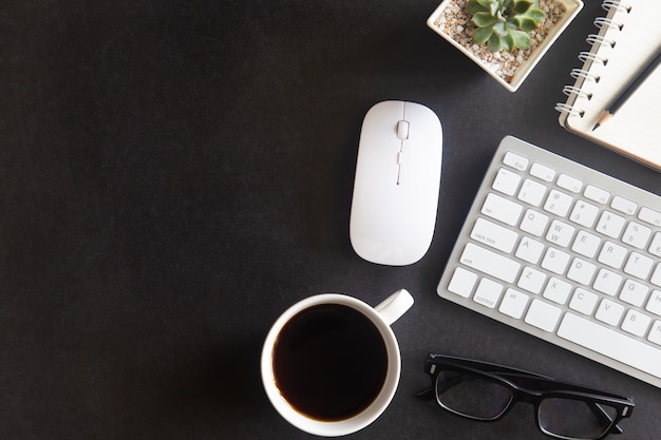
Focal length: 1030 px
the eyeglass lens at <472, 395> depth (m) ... 0.716
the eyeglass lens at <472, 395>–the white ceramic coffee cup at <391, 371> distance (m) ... 0.086
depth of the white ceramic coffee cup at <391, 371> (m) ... 0.659
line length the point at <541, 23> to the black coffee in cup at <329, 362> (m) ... 0.264
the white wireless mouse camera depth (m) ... 0.675
